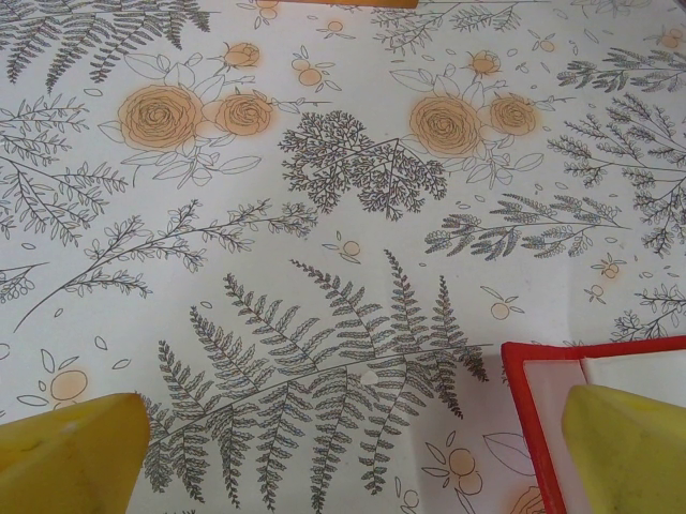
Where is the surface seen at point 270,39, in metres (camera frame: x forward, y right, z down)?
(0.234, -0.043, -0.123)

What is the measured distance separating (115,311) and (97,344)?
1.4 cm

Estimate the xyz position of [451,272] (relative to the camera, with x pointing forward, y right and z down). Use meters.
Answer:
(0.195, 0.049, 0.007)

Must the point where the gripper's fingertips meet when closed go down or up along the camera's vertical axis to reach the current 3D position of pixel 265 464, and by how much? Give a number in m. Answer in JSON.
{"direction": "down", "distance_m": 0.044}

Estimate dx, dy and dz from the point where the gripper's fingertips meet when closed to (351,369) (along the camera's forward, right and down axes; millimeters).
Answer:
(80, 0, 12)

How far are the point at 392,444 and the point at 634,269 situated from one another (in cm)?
14.9

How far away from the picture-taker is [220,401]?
163mm

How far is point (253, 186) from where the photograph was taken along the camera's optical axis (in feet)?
0.652

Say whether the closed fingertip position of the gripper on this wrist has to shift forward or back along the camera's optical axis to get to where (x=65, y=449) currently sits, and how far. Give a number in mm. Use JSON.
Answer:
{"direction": "back", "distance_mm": 24}

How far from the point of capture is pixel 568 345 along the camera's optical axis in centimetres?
18.8

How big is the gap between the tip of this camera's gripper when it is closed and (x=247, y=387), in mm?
85

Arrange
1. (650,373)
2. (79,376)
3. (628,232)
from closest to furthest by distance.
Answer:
(79,376)
(650,373)
(628,232)

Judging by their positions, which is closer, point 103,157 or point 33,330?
point 33,330

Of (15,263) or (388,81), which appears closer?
(15,263)

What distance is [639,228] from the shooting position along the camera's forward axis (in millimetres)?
216

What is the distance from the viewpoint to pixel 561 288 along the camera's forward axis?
7.80 inches

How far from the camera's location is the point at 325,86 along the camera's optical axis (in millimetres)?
226

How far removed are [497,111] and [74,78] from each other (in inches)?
8.83

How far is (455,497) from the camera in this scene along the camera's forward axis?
0.160m

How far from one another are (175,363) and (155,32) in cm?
18.0

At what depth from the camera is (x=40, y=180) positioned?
187 mm

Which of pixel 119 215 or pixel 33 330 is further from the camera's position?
pixel 119 215

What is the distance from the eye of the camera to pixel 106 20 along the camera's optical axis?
22.5 cm

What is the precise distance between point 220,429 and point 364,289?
82 millimetres

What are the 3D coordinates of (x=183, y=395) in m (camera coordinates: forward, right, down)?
(0.162, -0.064, 0.054)

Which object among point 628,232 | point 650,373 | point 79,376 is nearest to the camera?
point 79,376
